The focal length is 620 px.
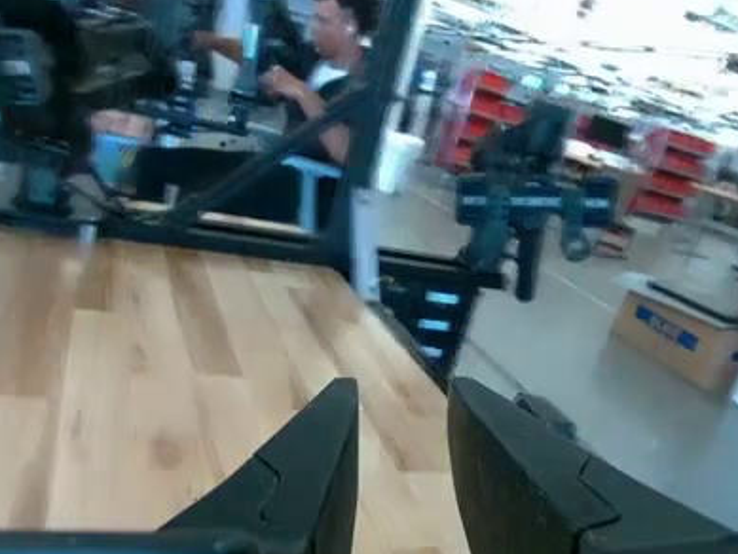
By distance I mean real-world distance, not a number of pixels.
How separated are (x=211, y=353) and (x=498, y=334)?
2.868 m

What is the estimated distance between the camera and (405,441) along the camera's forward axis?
1.538ft

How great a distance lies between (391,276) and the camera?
868mm

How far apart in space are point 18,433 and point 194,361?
0.156 meters

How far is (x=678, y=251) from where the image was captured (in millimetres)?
4554

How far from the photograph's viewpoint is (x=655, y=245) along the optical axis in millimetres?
4650

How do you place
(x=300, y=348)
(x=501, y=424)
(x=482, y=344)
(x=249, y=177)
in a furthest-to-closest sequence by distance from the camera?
(x=482, y=344) → (x=249, y=177) → (x=300, y=348) → (x=501, y=424)

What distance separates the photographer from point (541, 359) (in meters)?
3.097

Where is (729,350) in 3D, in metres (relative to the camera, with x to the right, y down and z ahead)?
(1.884, 0.383, 3.229)

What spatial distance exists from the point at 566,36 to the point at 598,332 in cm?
219.8

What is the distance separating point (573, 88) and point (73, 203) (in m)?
4.554

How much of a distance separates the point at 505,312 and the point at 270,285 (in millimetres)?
3082

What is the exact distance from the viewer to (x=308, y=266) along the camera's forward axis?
811 millimetres

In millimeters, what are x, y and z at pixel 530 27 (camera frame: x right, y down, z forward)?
(1148, -1776, 4467)

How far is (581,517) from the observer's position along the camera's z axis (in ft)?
0.200

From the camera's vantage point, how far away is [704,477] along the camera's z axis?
7.811ft

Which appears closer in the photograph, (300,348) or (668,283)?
(300,348)

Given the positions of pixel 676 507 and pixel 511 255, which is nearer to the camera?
pixel 676 507

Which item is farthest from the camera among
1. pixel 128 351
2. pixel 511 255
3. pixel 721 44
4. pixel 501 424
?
pixel 721 44

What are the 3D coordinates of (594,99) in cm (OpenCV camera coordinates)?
(167.6, -131.6, 465.1)

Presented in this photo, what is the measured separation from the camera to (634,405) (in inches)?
112.78

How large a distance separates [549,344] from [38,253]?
3.040 meters

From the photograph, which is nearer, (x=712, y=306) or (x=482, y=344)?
(x=482, y=344)
